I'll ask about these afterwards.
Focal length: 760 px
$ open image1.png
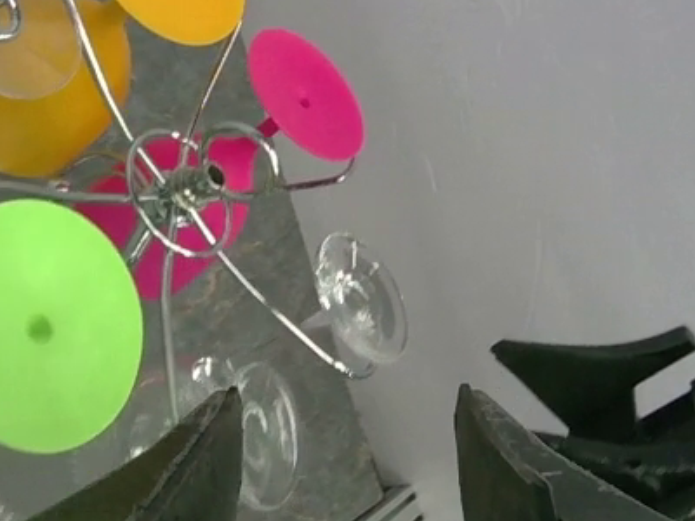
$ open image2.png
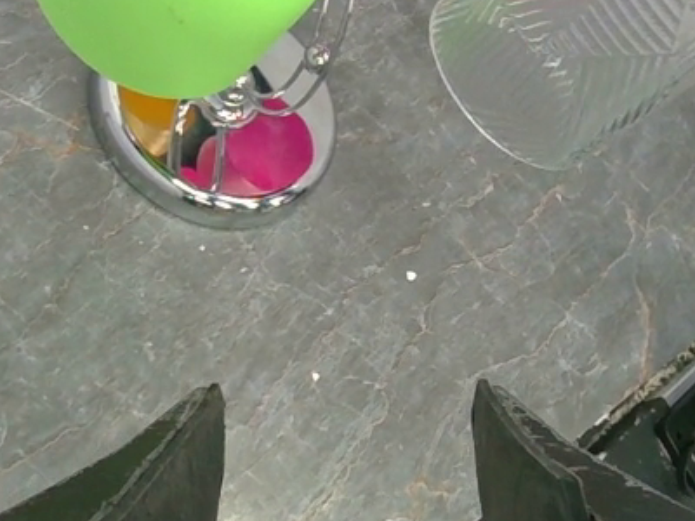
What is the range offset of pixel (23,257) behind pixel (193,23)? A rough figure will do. 17 cm
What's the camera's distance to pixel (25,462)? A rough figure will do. 35 cm
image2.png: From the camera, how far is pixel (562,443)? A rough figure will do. 11 cm
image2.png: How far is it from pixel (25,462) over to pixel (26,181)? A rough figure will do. 14 cm
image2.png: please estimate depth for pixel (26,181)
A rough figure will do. 39 cm
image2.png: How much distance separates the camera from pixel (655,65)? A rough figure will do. 20 cm
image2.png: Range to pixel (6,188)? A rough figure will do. 39 cm
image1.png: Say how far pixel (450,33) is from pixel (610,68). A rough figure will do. 18 cm
